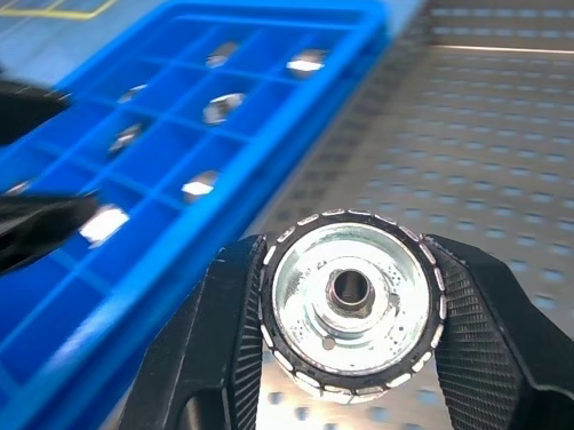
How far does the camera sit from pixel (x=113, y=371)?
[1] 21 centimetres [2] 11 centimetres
[1]
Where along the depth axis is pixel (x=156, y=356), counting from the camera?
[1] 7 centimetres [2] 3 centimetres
[1]
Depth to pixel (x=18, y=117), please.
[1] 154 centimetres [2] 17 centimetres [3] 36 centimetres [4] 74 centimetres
[2]
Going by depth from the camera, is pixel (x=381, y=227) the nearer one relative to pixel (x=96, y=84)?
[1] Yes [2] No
[1]
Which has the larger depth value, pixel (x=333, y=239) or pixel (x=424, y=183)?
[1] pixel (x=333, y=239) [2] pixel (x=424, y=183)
[2]
